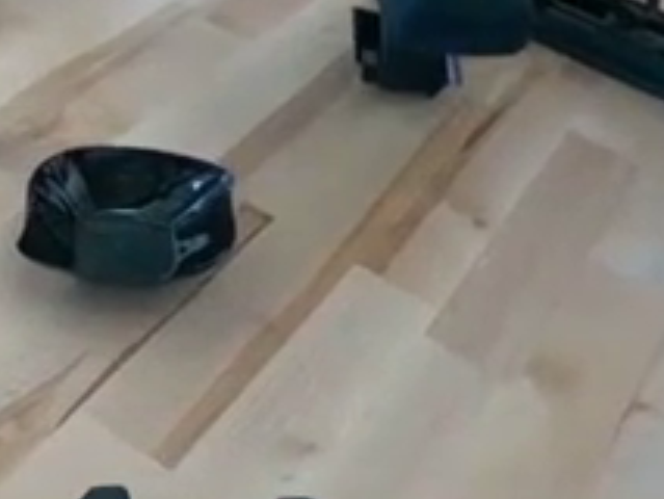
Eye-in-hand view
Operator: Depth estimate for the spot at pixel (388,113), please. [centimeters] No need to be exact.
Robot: Approximately 58 cm.
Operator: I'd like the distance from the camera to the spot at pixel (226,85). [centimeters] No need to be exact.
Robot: Approximately 56 cm.
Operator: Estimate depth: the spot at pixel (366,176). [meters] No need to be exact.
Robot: Approximately 0.54 m.
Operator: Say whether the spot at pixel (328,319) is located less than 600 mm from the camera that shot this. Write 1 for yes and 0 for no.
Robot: 1
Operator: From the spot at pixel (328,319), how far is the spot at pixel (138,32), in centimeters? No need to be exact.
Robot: Approximately 23 cm.
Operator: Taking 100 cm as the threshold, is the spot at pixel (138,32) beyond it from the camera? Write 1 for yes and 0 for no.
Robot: 0
